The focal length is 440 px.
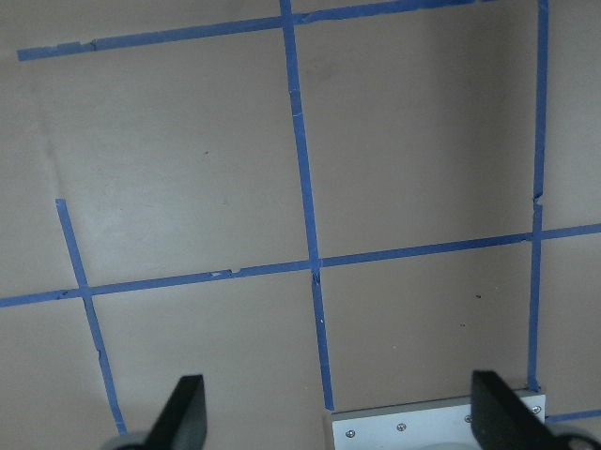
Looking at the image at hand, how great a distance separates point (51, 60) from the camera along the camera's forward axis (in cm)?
40.1

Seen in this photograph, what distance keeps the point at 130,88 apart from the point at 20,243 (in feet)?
0.65

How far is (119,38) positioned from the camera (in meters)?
0.40

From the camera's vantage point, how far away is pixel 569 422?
534 mm

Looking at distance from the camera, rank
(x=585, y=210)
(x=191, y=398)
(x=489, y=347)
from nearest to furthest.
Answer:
(x=191, y=398) < (x=585, y=210) < (x=489, y=347)

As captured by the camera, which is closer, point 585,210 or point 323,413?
point 585,210

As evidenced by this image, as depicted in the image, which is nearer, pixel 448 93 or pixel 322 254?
pixel 448 93

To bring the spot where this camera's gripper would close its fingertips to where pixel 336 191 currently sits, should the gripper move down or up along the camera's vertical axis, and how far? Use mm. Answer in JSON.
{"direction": "up", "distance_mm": 92}

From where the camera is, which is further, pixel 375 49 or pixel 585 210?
pixel 585 210

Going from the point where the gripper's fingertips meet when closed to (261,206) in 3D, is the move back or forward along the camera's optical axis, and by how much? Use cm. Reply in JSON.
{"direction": "forward", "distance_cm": 28.6}

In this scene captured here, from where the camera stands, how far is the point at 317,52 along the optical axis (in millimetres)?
406

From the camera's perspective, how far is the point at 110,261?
45.6 centimetres

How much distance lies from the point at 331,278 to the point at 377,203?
0.310ft

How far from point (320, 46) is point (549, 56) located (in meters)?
0.22

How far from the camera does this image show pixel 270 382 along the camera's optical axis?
1.651 ft

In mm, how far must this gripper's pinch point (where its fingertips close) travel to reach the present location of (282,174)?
299

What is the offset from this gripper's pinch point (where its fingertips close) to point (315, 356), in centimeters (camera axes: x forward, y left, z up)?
(33.6, -0.2, -9.2)

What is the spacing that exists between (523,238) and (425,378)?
0.19m

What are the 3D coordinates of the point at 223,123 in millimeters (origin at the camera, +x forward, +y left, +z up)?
(421, 77, 98)

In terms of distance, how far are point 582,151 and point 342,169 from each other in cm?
24.4

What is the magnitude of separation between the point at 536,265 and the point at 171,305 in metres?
0.40

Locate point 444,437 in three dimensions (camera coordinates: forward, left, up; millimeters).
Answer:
(522, -170, -255)

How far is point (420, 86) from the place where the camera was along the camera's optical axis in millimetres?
418

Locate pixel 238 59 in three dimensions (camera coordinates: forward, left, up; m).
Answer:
(0.406, 0.060, 0.154)

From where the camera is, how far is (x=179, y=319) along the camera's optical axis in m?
0.48

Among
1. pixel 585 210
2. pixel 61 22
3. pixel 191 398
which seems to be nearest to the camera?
pixel 191 398

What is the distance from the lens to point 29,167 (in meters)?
0.43
